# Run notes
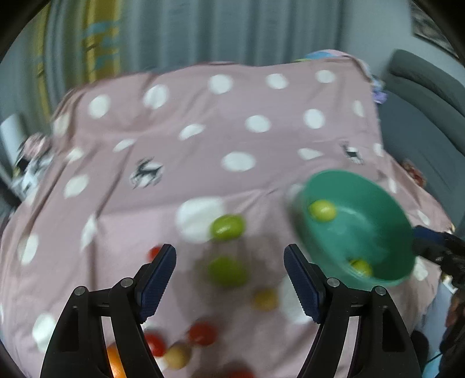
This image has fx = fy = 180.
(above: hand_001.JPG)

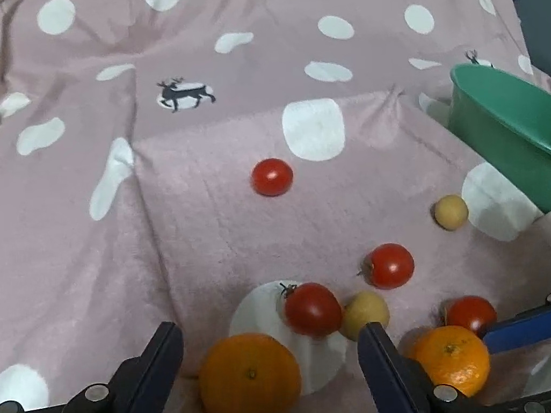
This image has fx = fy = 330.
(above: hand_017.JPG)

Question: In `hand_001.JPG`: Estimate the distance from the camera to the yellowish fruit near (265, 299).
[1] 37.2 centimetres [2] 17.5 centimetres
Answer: 2

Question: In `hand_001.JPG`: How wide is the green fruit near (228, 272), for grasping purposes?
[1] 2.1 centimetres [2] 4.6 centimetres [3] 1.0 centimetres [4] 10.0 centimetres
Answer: 2

